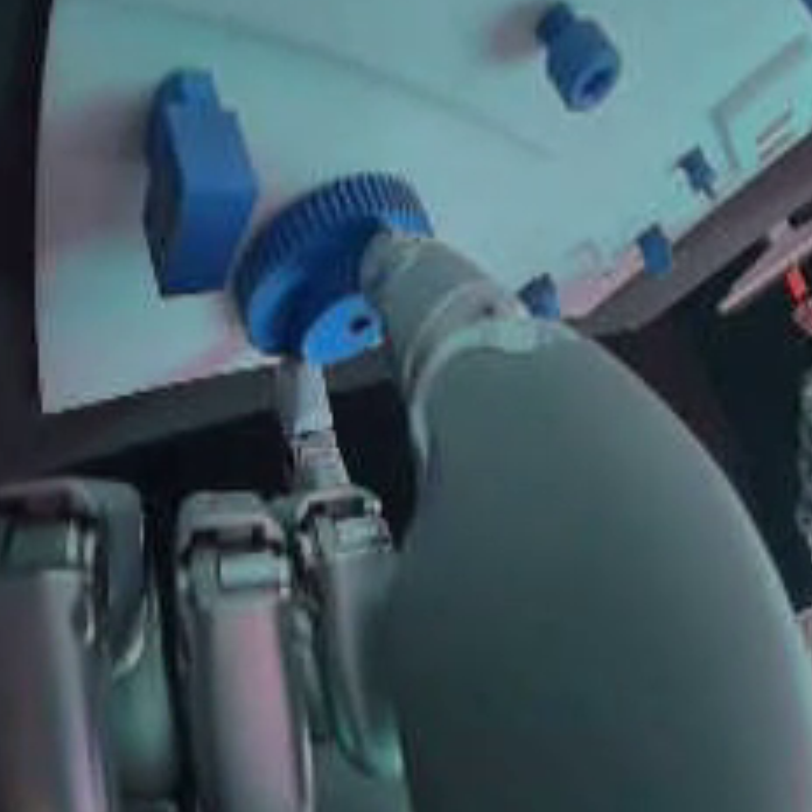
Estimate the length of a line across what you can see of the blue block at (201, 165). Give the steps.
Physical span ≈ 3.1 cm
Edge pixels: (201, 71), (201, 292)
Span in the image = 292 − 71 = 221 px
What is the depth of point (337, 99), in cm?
8.4
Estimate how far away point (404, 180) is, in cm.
11.7
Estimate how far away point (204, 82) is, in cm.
6.5
